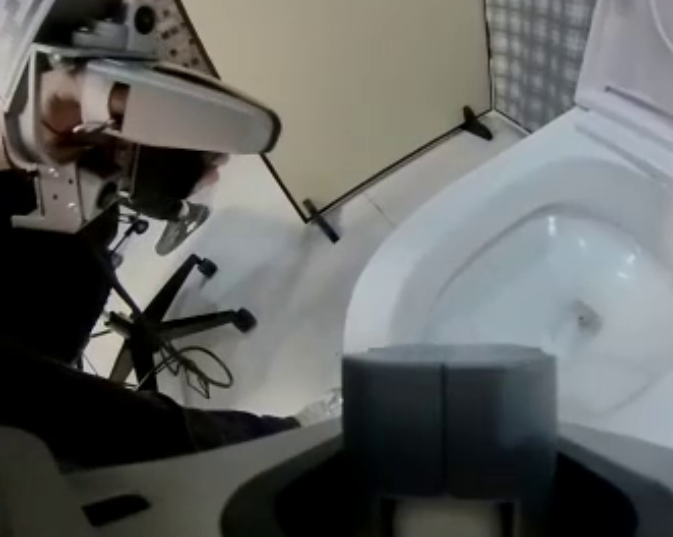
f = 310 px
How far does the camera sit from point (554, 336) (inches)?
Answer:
17.2 inches.
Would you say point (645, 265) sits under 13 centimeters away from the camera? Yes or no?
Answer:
No.
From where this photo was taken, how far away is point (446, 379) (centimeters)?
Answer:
6.8 centimeters.
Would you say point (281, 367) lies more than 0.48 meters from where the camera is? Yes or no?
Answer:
Yes.
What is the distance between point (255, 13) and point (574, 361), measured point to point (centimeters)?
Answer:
104.3 centimeters.
